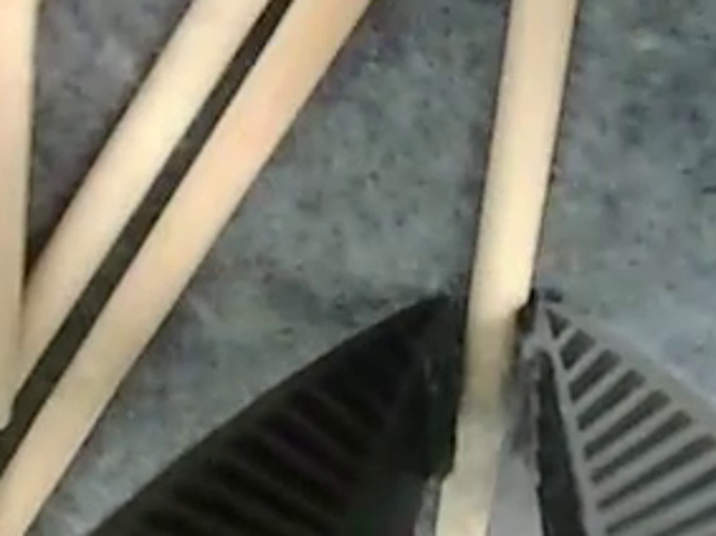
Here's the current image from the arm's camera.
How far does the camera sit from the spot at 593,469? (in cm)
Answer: About 10.0 cm.
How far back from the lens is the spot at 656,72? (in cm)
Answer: Looks like 10.3 cm.
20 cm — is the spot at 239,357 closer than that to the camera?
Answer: Yes.
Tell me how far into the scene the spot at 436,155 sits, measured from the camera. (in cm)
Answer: 11.2 cm from the camera.
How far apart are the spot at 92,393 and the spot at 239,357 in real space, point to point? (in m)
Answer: Around 0.016 m, point to point.
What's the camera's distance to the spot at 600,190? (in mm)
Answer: Somewhere near 111 mm.
